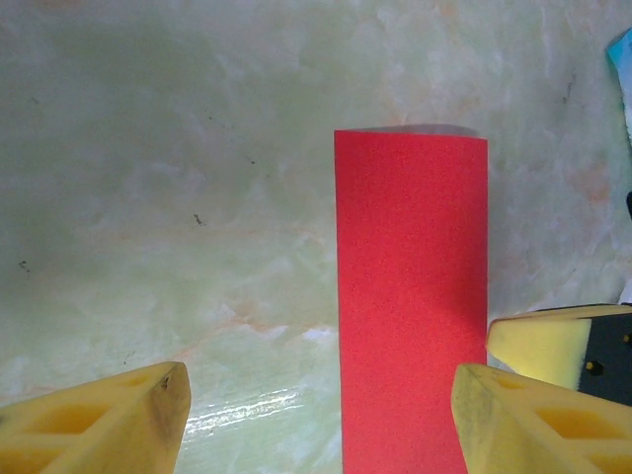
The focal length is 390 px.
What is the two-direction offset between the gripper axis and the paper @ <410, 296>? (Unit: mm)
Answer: It's 46 millimetres right and 52 millimetres down.
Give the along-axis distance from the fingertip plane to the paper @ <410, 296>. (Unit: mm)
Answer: Something like 92 millimetres.
